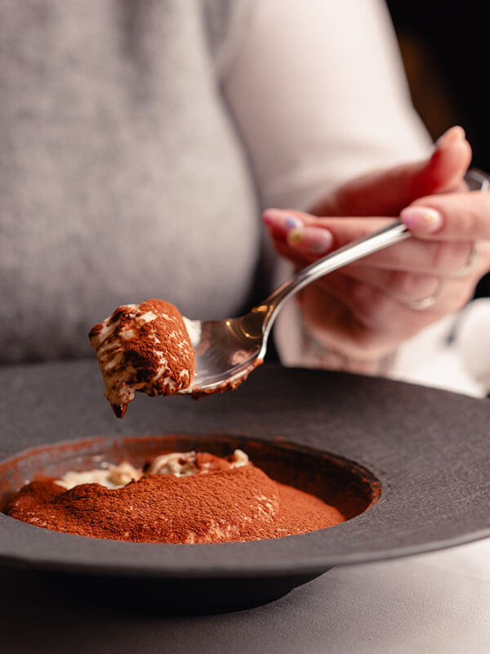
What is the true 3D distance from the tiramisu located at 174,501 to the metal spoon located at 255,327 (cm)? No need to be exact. 9cm
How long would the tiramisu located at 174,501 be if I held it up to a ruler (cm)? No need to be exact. 11cm
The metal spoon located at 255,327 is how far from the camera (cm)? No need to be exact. 41cm
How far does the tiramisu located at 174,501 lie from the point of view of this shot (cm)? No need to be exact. 34cm
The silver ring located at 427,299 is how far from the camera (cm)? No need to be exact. 49cm
